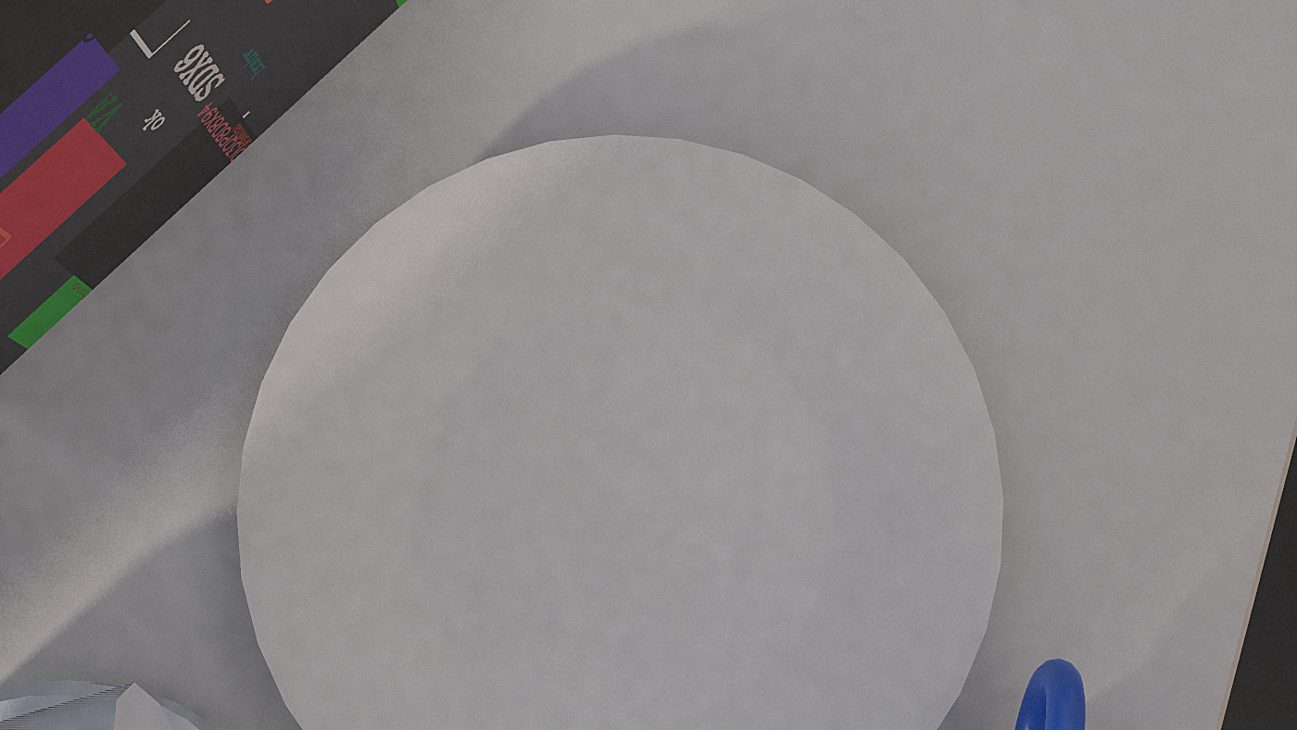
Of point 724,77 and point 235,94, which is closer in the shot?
point 235,94

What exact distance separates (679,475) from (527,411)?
0.157ft

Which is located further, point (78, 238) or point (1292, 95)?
point (1292, 95)

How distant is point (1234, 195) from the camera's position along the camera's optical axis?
633 millimetres

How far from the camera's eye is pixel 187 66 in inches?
21.93

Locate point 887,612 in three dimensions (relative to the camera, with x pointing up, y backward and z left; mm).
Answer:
(-70, -601, -67)

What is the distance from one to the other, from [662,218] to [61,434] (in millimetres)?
187

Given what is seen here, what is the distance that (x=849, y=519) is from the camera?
61.1cm

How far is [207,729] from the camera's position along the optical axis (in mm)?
588

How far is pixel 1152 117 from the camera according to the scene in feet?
2.090

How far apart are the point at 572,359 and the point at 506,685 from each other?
96 mm

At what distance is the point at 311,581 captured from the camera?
599 mm

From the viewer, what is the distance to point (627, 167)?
0.616 meters

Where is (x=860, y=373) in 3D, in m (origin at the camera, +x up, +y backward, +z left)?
(-0.003, -0.613, -0.061)

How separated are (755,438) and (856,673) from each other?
7.3 cm

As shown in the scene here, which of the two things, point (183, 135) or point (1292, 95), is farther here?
point (1292, 95)

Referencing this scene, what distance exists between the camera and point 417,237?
2.011 feet
